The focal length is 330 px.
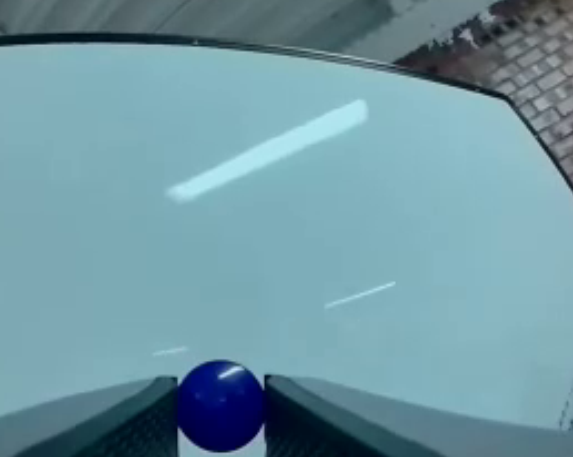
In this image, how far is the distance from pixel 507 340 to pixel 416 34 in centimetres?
144.7

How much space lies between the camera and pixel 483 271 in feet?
0.95

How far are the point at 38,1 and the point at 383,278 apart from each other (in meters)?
1.63

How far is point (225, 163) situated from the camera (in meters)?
0.24

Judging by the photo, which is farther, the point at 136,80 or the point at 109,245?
the point at 136,80

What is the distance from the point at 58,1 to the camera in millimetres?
1014

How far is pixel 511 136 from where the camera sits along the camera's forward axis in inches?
18.23

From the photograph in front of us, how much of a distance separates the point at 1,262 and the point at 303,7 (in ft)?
5.58

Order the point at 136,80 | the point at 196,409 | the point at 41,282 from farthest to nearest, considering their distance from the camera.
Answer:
the point at 136,80
the point at 41,282
the point at 196,409

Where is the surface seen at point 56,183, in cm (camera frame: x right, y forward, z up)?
(-14.6, 18.1, 2.9)

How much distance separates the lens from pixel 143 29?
1.29m

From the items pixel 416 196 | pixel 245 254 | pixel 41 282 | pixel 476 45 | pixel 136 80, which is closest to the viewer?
pixel 41 282

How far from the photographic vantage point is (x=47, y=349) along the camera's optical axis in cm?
13.7

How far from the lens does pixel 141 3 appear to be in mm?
1177

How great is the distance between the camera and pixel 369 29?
56.86 inches

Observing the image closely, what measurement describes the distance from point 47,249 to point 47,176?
5.5 cm

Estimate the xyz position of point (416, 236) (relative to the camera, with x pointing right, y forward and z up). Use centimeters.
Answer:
(10.7, 27.7, -0.7)

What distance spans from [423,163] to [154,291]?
283 mm

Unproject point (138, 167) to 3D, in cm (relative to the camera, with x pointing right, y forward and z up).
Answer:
(-10.0, 21.0, 4.2)

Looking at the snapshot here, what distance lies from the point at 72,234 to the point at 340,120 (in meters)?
0.26

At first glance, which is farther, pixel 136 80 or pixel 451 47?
pixel 451 47

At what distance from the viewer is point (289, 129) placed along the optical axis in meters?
0.28
